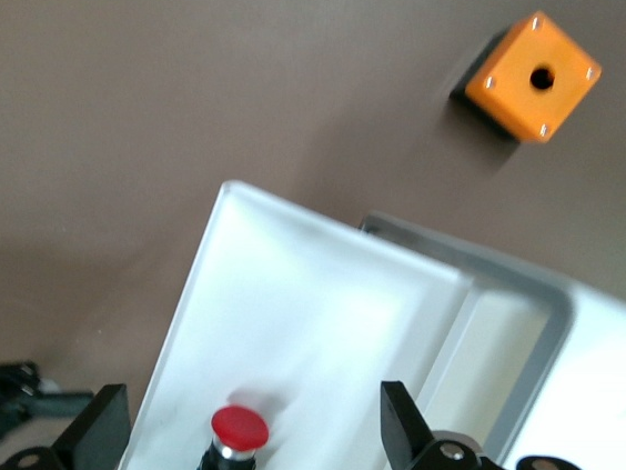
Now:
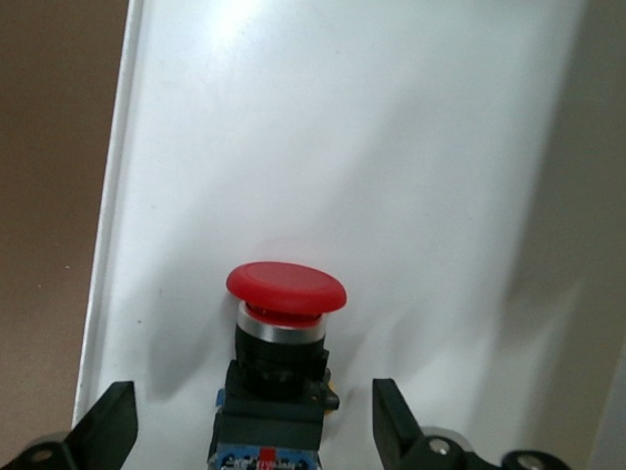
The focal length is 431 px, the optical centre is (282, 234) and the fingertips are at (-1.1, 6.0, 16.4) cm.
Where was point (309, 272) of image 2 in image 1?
[253, 416]
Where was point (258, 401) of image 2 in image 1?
out of view
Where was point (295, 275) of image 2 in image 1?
[246, 419]
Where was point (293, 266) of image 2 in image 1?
[246, 412]
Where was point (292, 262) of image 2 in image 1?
[246, 408]
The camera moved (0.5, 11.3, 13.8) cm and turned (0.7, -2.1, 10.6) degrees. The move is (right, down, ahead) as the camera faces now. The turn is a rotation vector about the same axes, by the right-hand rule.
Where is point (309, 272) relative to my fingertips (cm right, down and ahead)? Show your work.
In image 1: (253, 416)
Lens distortion: small
Without the rotation = (253, 416) rotated by (-0.7, 2.1, -10.6) degrees = (303, 423)
Parallax in y = 423 - 272 = 151 px
Pixels from centre = 423 - 234 = 189 px
Depth = (focal length * move down - pixels from centre * move ahead) / parallax = (431 * 11.3 - 189 * 13.8) / 151 = (4870.3 - 2608.2) / 151 = 2262.1 / 151 = 15.0 cm
Right of the camera = (x - centre x) * depth / focal length = (309 - 282) * 15.0 / 431 = 0.9 cm
Down from the camera = (y - centre y) * depth / focal length = (272 - 234) * 15.0 / 431 = 1.3 cm
From the fingertips = (right, down, depth) - fingertips = (0.9, 1.3, 15.0) - (-1.1, 6.0, 16.4) = (2.0, -4.7, -1.4) cm
Is that point where the fingertips would close? no
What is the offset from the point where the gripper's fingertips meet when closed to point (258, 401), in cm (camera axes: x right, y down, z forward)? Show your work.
In image 1: out of view, so can't triangulate
Estimated depth: about 13.3 cm
Right of the camera = (x - centre x) * depth / focal length = (258 - 282) * 13.3 / 431 = -0.7 cm
Down from the camera = (y - centre y) * depth / focal length = (401 - 234) * 13.3 / 431 = 5.2 cm
From the fingertips = (right, down, depth) - fingertips = (-0.7, 5.2, 13.3) - (-1.1, 6.0, 16.4) = (0.4, -0.8, -3.1) cm
Is that point where the fingertips would close? maybe
